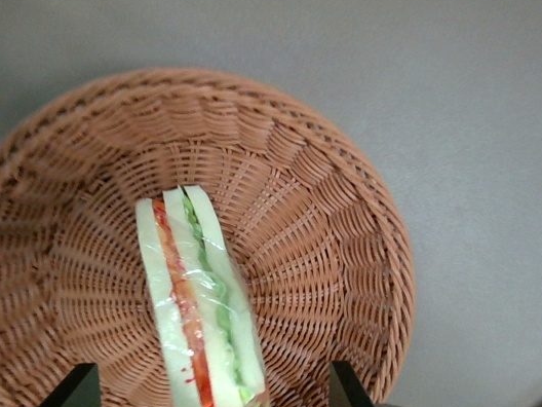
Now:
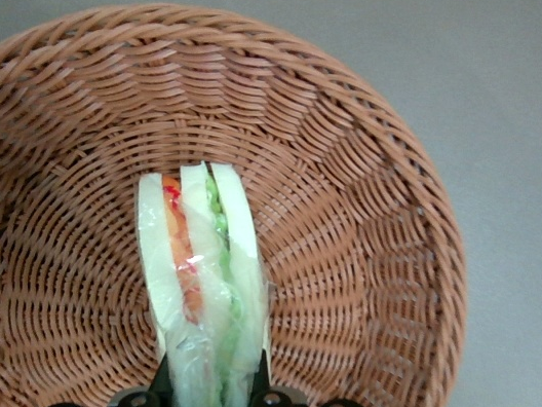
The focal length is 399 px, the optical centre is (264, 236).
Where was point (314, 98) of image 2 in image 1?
[273, 124]
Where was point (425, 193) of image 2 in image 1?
[369, 192]
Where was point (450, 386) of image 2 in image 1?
[406, 342]
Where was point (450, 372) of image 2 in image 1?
[405, 330]
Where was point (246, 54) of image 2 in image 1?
[215, 100]
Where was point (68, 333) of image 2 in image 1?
[108, 320]
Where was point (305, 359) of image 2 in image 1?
[294, 327]
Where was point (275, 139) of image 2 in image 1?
[252, 154]
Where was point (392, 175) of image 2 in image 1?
[342, 178]
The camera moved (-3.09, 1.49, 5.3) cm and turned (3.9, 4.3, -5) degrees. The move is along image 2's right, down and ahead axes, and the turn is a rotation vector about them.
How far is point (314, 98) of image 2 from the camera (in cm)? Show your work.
In image 1: (273, 124)
Lens distortion: small
Without the rotation = (273, 124) rotated by (-3.9, -4.3, 5) degrees = (252, 153)
Parallax in x = 252 - 314 = -62 px
Pixels from centre = 252 - 264 = -12 px
Depth = (focal length * move right - pixels from centre * move ahead) / parallax = (399 * (-3.09) - (-12) * 5.3) / (-62) = (-1232.91 - (-63.6)) / (-62) = -1169.31 / (-62) = 18.9 cm
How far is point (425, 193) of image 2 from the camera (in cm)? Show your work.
In image 1: (369, 192)
Lens distortion: small
Without the rotation = (369, 192) rotated by (-3.9, -4.3, 5) degrees = (339, 228)
Parallax in x = 339 - 425 = -86 px
Pixels from centre = 339 - 264 = 75 px
Depth = (focal length * move right - pixels from centre * move ahead) / parallax = (399 * (-3.09) - 75 * 5.3) / (-86) = (-1232.91 - 397.5) / (-86) = -1630.41 / (-86) = 19.0 cm
